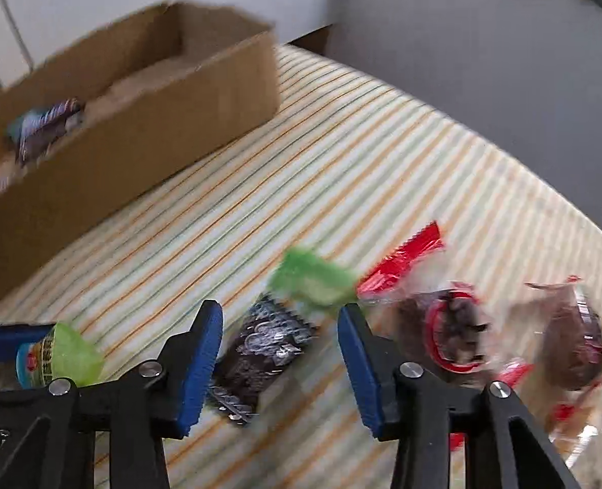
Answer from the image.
depth reading for the green wrapper at column 311, row 281: 14.1 cm
farther one between point column 515, row 157 and the dark foil snack packet at column 261, row 356: point column 515, row 157
dist the green wrapper at column 311, row 281 to point column 173, row 151: 10.0 cm
depth of point column 89, row 280: 13.6 cm
closer: point column 353, row 341 or point column 371, row 284: point column 353, row 341
point column 525, row 262 range from camera: 14.5 cm
farther one between point column 173, row 151 and point column 120, row 413: point column 173, row 151
